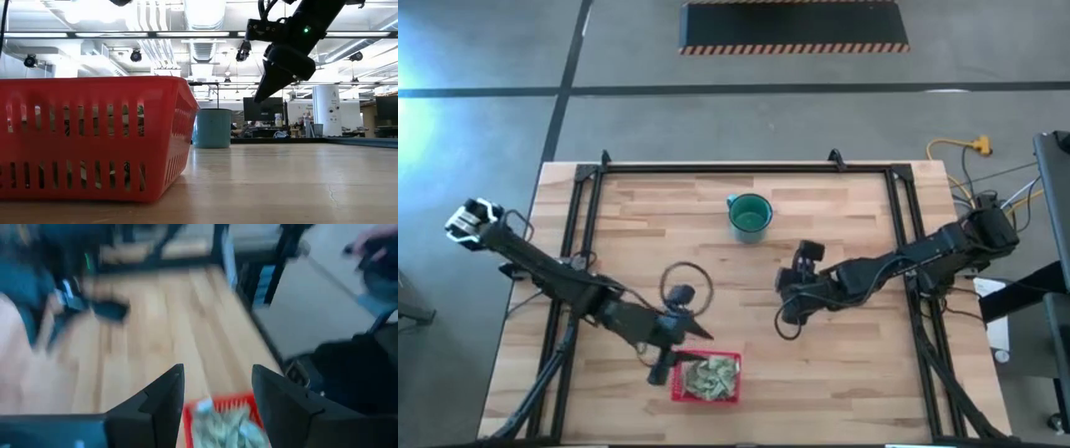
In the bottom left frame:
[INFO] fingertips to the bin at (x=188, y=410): Left 0.03 meters, then down 0.14 meters, then forward 0.13 meters
